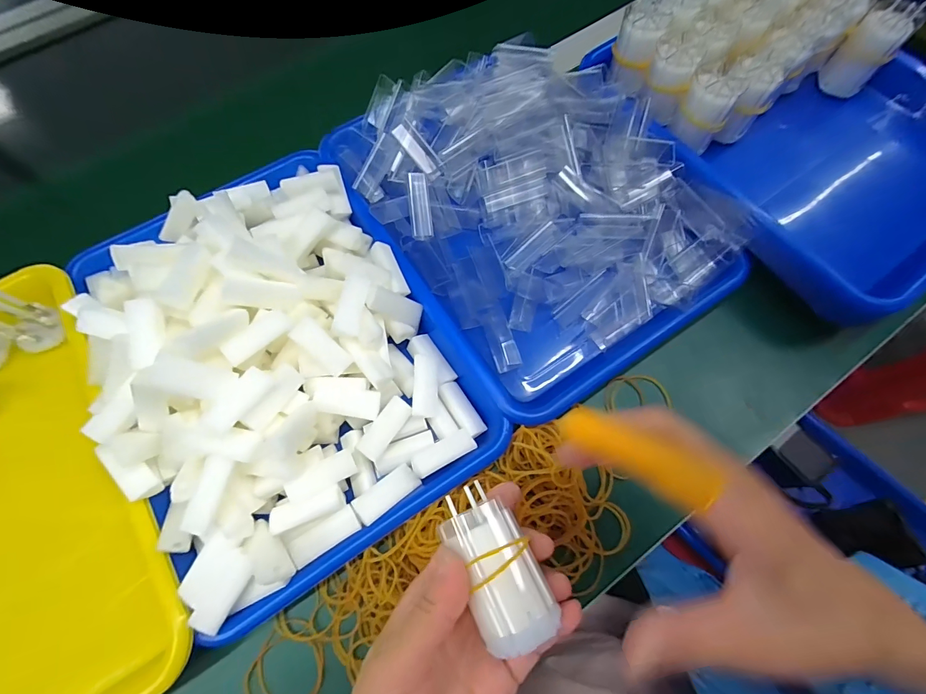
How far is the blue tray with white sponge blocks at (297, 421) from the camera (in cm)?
29.1
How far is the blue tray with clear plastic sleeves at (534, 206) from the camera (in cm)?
35.0
